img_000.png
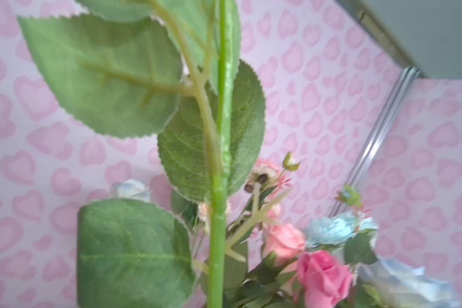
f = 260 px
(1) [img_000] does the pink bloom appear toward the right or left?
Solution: right
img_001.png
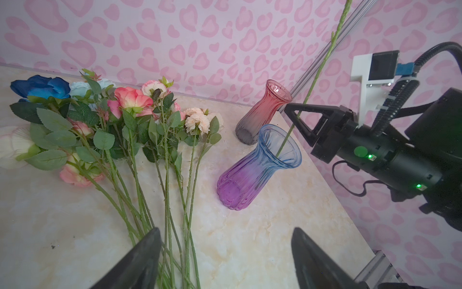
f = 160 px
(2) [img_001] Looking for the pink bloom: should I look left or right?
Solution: left
